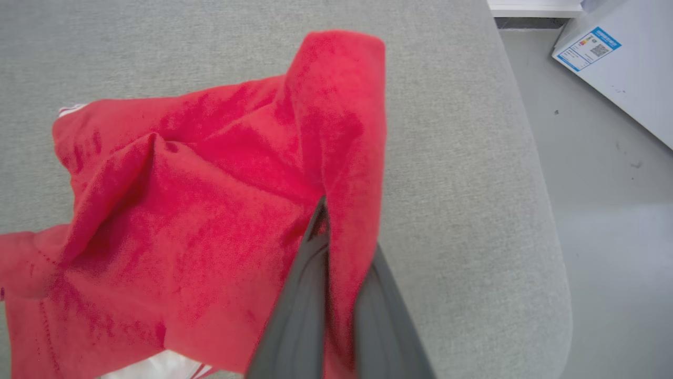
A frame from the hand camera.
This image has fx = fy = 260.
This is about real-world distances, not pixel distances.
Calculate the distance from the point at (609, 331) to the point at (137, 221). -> 890 mm.
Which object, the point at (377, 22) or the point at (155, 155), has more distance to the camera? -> The point at (377, 22).
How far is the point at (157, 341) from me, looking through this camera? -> 139 mm.
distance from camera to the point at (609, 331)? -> 539 mm.
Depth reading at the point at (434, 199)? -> 190 mm.
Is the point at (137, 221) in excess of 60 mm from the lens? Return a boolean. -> True
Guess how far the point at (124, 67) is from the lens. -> 182 mm.
